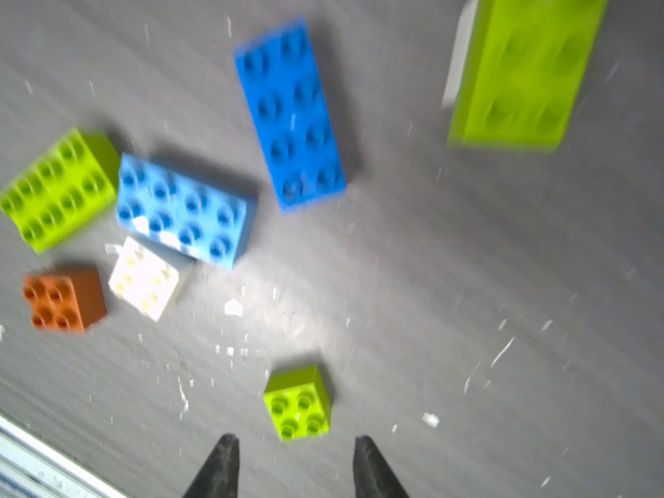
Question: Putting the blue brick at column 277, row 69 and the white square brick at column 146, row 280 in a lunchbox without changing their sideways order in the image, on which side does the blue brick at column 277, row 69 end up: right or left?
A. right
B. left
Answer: A

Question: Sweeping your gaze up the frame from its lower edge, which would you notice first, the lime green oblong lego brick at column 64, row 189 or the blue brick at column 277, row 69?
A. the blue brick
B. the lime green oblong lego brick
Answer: B

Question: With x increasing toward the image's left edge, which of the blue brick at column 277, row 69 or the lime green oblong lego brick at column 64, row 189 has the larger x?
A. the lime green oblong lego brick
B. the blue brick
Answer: A

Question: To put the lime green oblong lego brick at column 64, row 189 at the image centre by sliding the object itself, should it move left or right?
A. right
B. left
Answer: A

